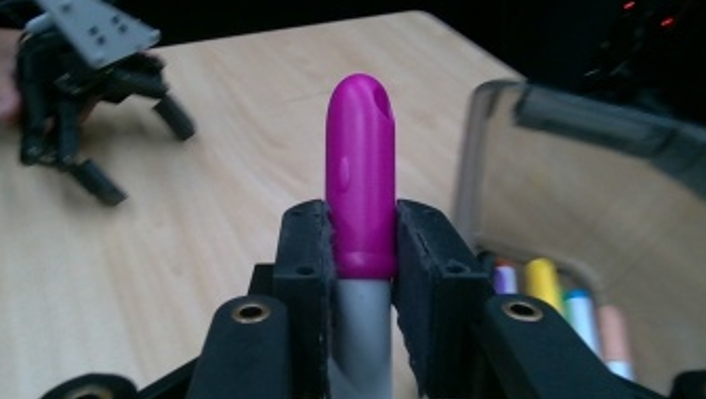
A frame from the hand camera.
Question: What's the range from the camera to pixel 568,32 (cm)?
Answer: 152.0

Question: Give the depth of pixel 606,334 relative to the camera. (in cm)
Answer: 32.4

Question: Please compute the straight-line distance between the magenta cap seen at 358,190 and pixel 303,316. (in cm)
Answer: 3.5

